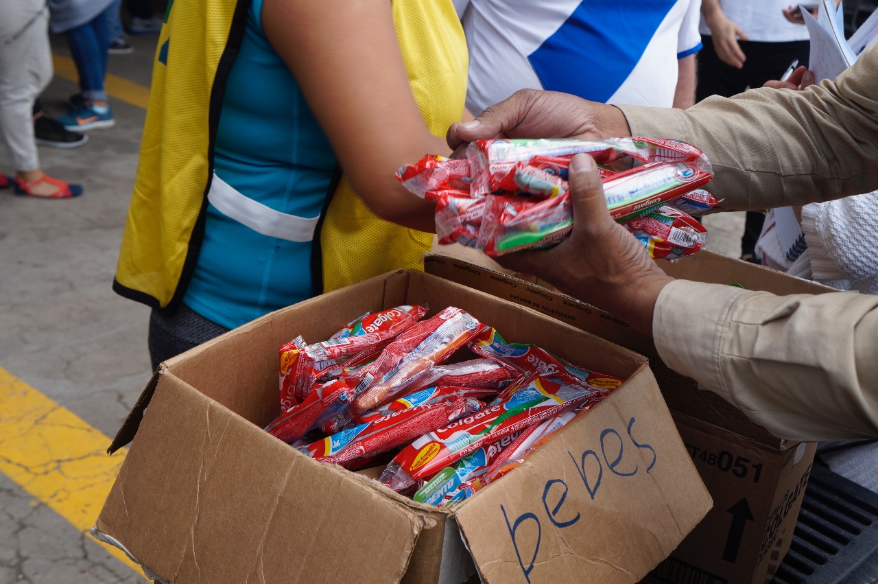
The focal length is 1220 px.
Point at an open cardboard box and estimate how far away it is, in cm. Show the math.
Pixel: (361, 521)
Opposite edges: (124, 464), (699, 477)
Size in pixels = √((699 - 124)² + (477 - 464)²) = 575 px
Physical size ≈ 48.6 cm
Depth = focal length · physical size / size in pixels = 1220 · 48.6 / 575 = 103.1 cm
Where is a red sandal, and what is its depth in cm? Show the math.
Pixel: (46, 178)
Opposite edges: (14, 184), (81, 190)
Size in pixels = √((81 - 14)² + (190 - 184)²) = 67 px
Physical size ≈ 17.4 cm
Depth = focal length · physical size / size in pixels = 1220 · 17.4 / 67 = 316.8 cm
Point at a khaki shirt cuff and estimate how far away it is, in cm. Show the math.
Pixel: (695, 329)
Opposite edges: (689, 281), (702, 387)
Size in pixels = √((702 - 689)² + (387 - 281)²) = 107 px
Physical size ≈ 9.2 cm
Depth = focal length · physical size / size in pixels = 1220 · 9.2 / 107 = 104.9 cm
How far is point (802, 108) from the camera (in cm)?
132.5
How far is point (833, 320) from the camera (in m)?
0.983
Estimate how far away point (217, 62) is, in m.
1.156
